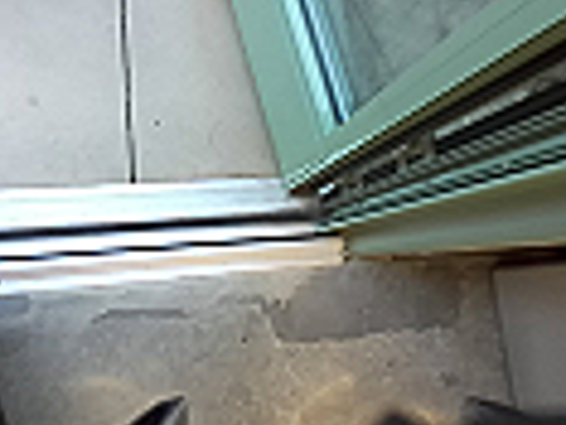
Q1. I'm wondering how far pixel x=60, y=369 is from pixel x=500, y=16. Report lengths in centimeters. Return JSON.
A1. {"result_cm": 89.1}

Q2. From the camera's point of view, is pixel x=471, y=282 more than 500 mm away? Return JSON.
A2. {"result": true}

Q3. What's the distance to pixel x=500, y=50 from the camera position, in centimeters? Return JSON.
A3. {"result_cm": 36.7}

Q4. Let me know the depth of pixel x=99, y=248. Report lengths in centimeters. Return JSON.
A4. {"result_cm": 87.7}

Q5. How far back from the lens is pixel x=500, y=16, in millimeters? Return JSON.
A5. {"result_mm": 373}

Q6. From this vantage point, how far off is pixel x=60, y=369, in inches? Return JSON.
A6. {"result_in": 32.5}

